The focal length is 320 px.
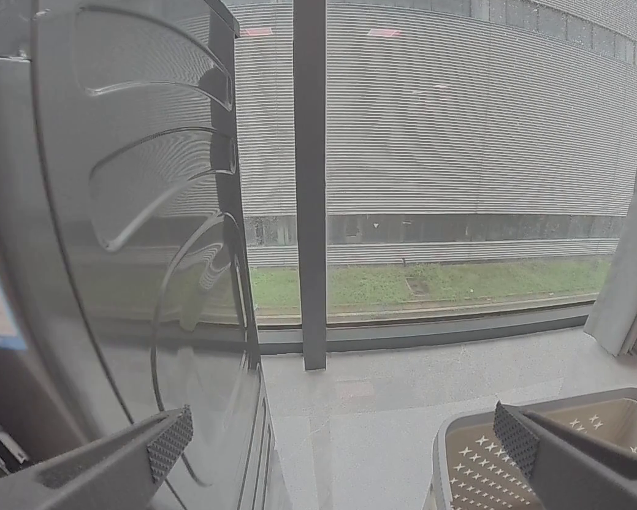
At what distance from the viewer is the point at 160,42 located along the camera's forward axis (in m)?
0.190

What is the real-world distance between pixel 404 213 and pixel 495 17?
24.88 inches

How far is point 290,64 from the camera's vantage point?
0.710 meters

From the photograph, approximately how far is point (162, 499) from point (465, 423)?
1.140 ft

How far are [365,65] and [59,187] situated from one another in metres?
0.822

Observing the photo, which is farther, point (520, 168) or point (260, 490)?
point (520, 168)

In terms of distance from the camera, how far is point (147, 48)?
176 mm

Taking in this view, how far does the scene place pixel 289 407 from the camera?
79.0 cm

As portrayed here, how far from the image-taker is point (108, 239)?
0.501 ft

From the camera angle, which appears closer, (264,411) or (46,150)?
(46,150)

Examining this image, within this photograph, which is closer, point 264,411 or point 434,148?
point 264,411

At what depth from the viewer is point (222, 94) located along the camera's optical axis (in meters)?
0.356

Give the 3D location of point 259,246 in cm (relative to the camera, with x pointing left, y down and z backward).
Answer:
(17.2, -2.4, -91.7)

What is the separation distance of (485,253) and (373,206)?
0.418m

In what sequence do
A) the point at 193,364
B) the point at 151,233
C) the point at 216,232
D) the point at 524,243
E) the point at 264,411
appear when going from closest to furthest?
the point at 151,233 → the point at 193,364 → the point at 216,232 → the point at 264,411 → the point at 524,243

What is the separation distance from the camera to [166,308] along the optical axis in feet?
0.721

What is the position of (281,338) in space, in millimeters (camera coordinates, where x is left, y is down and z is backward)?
(118, 267, -999)

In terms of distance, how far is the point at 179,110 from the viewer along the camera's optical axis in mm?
237

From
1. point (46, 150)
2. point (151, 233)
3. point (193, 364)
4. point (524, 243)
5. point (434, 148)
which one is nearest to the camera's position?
point (46, 150)

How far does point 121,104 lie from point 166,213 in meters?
0.087

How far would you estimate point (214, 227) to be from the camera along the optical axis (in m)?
0.340

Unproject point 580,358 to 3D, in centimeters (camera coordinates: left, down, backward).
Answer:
(-88.2, 35.7, -84.9)

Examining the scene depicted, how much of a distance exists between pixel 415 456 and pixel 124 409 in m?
0.689
